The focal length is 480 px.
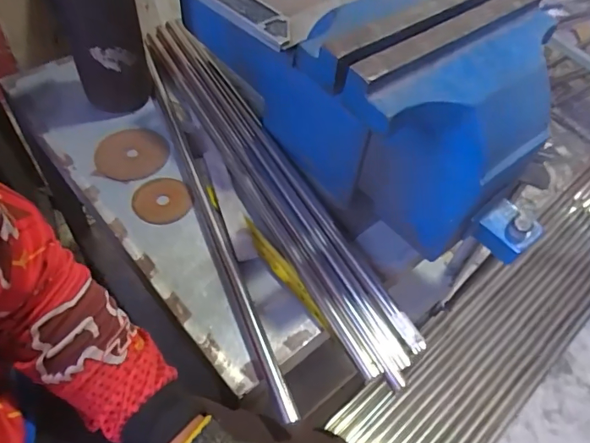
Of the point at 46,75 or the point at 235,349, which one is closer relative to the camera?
the point at 235,349

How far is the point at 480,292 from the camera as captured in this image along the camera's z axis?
1118mm

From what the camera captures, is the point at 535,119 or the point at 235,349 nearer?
the point at 535,119

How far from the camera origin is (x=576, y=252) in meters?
1.230

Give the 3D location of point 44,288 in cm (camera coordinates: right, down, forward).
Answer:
(-20.2, 5.4, 38.3)

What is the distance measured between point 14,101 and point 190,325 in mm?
435

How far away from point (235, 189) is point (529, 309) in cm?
83.7

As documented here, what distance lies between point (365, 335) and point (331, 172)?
0.649ft

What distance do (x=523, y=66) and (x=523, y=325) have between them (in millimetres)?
835

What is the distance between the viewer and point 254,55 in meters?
0.548

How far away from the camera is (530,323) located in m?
1.092

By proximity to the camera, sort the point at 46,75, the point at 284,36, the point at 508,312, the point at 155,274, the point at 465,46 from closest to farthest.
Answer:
the point at 465,46 → the point at 284,36 → the point at 155,274 → the point at 46,75 → the point at 508,312

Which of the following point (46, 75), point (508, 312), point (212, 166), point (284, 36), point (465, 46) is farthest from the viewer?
point (508, 312)

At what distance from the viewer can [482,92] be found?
393 millimetres

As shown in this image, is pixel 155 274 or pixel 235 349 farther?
pixel 155 274

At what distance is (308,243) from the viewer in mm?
562

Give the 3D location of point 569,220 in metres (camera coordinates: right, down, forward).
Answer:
(0.742, -0.003, 1.290)

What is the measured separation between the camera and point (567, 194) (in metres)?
1.339

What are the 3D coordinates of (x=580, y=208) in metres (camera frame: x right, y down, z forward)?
(0.786, -0.036, 1.314)

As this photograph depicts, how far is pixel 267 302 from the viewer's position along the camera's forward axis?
1.734 feet

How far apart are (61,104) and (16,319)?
405 mm

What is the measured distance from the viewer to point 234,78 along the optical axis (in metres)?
0.709

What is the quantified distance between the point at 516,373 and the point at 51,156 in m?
0.980
